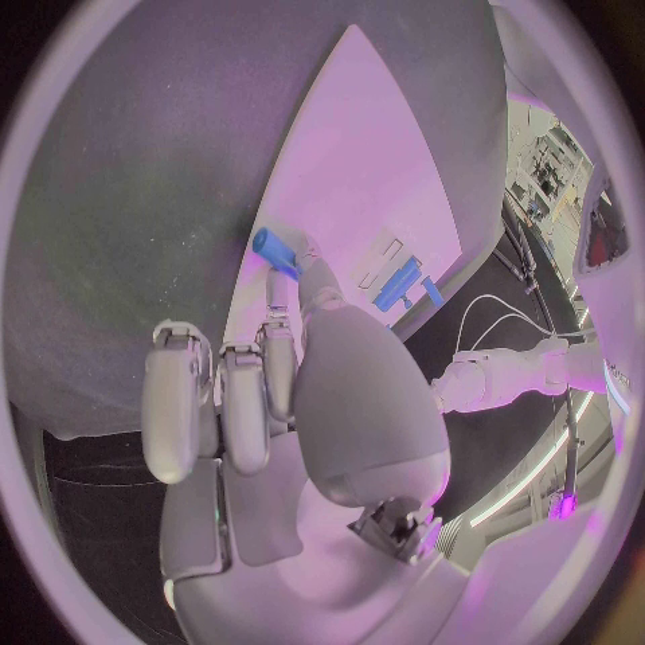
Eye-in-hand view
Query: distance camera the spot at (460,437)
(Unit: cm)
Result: 75.2 centimeters.
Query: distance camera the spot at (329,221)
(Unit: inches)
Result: 4.8 inches.
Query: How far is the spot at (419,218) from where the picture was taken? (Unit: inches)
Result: 6.3 inches.
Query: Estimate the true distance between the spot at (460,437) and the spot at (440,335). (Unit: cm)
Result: 53.9 centimeters.
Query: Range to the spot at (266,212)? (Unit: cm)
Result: 9.8 centimeters.
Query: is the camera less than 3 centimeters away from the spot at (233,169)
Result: Nope.
